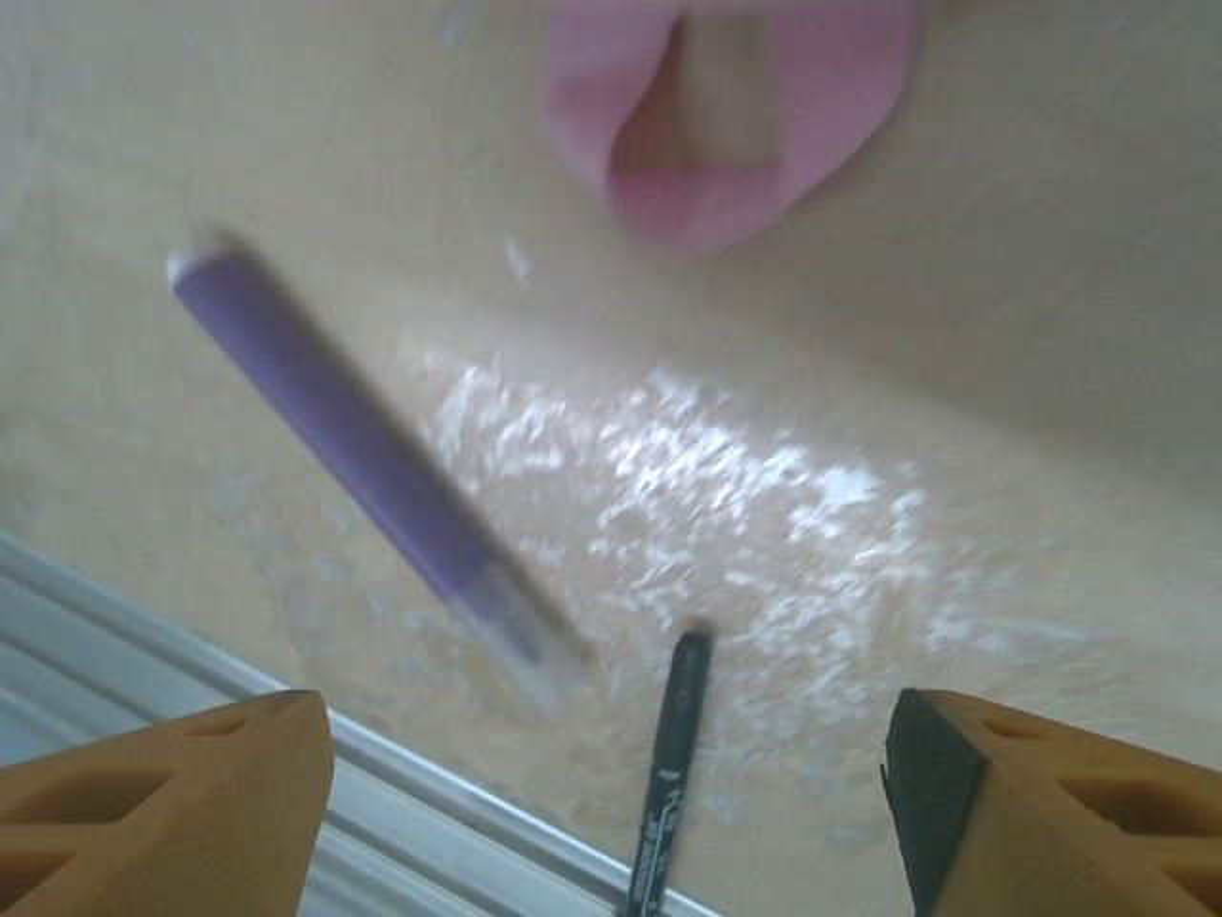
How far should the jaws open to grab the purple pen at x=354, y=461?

21 mm

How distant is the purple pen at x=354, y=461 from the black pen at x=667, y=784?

105 mm

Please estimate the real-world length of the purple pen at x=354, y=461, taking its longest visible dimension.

140 mm

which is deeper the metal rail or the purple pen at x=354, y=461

The metal rail

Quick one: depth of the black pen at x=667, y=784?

177 mm

